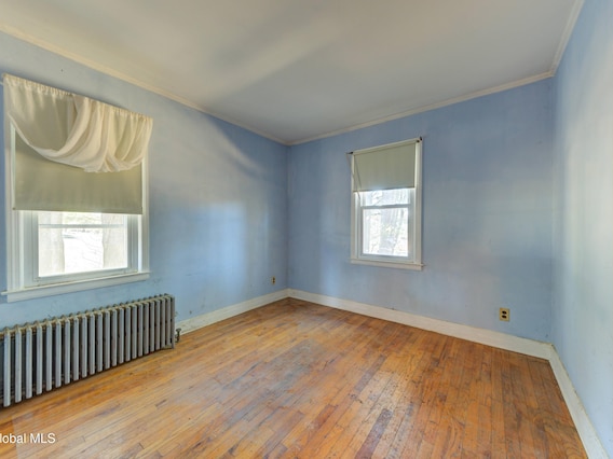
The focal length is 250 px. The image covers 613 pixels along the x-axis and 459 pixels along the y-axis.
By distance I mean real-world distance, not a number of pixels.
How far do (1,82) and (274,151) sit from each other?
295cm

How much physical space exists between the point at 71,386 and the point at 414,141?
4.10 meters

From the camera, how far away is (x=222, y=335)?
9.26ft

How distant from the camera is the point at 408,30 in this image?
1899 mm

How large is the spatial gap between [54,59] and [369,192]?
136 inches

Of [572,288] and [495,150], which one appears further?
[495,150]

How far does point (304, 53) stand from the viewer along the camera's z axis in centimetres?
210

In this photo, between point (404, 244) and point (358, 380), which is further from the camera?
point (404, 244)

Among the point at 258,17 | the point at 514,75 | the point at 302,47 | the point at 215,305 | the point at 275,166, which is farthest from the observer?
the point at 275,166

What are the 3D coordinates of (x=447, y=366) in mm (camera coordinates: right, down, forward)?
(1240, 1227, 2335)

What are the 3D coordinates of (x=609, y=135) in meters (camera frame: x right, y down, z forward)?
(1.43, -0.45, 1.30)

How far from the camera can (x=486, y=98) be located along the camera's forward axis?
2.79 m

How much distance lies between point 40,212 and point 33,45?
4.23 ft

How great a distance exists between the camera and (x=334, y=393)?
1.93 meters

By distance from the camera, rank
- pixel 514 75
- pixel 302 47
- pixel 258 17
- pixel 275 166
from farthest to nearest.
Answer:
pixel 275 166 > pixel 514 75 > pixel 302 47 > pixel 258 17

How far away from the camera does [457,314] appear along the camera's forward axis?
2.94 meters

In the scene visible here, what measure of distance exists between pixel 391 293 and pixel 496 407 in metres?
1.61

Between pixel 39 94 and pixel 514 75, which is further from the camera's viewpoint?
pixel 514 75

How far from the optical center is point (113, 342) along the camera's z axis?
2.08 m

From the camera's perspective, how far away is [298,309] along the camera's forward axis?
375 centimetres

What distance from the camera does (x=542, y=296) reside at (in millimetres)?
2535

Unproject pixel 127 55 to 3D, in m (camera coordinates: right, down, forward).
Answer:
(-1.51, -1.47, 2.05)

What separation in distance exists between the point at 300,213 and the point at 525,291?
292 centimetres
